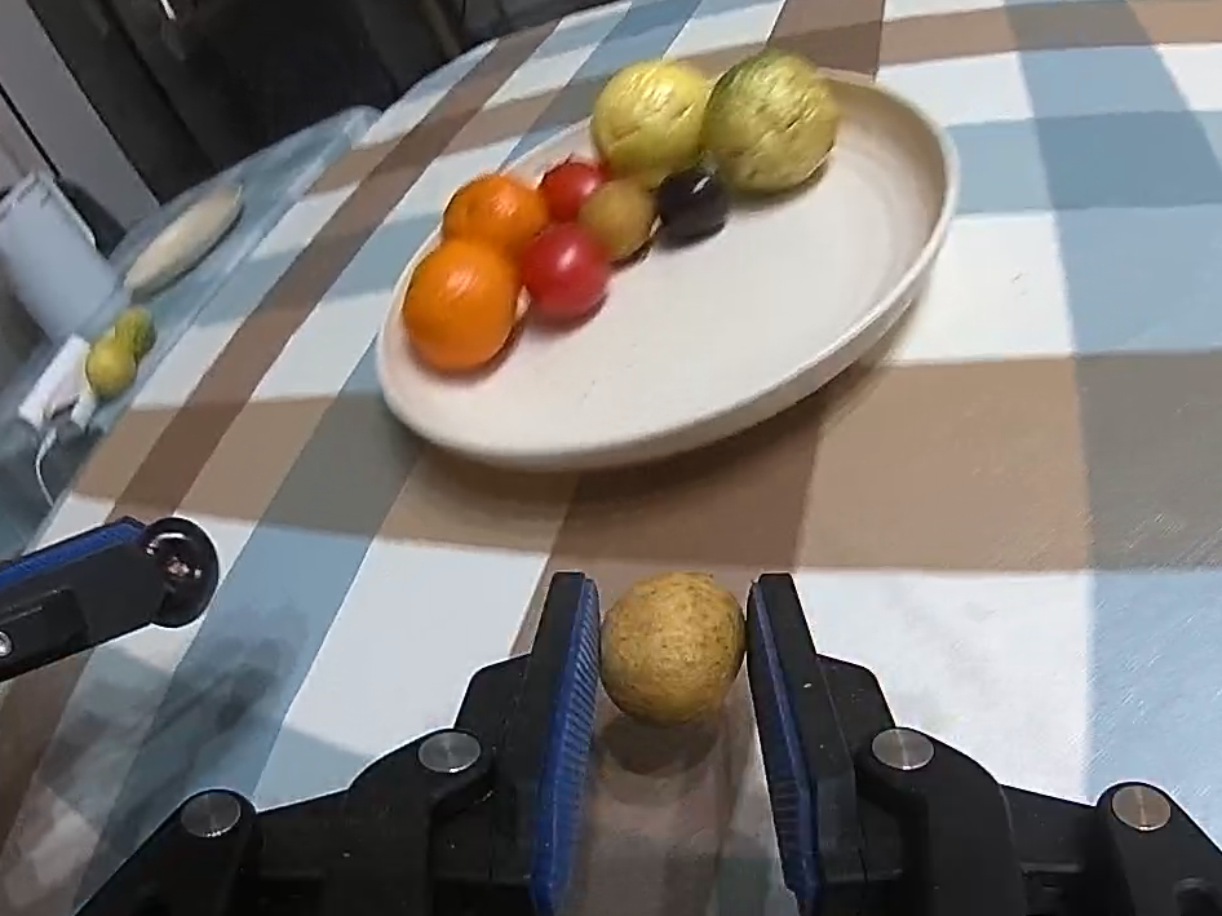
### Checking: how far is the yellow fruit seen at (678,631) from my camera right now?
around 111 millimeters

### Estimate the camera's range to the greenish fruit seen at (771,118).
around 224 millimeters

### Between the tomato seen at (563,264) and the cream plate seen at (176,252), which is further from where the shot was taken?
the cream plate

### Would the tomato seen at (563,264) make it through a 40 millimeters-wide passage? Answer yes or no.
yes

